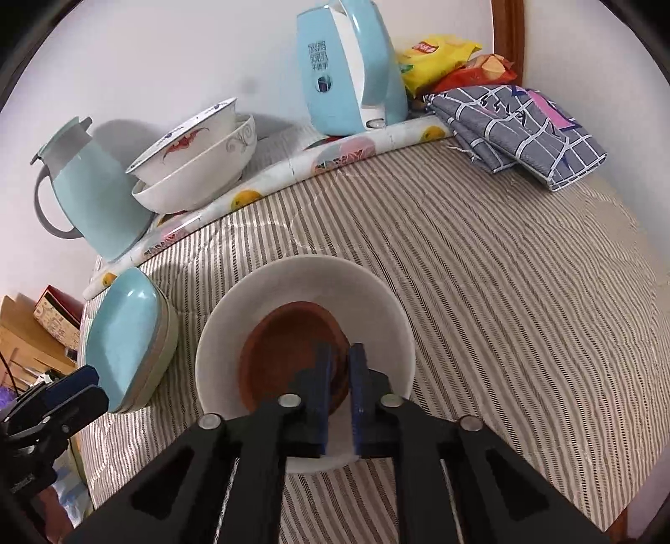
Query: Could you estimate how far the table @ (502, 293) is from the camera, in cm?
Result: About 17.9 centimetres.
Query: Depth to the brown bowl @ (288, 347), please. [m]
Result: The depth is 0.141 metres.
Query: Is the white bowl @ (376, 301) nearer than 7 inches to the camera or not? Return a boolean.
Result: true
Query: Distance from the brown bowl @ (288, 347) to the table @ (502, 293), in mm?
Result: About 167 millimetres apart.
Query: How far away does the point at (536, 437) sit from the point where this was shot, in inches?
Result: Roughly 4.7 inches from the viewpoint.
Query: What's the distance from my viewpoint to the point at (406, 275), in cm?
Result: Maybe 20.3 centimetres.
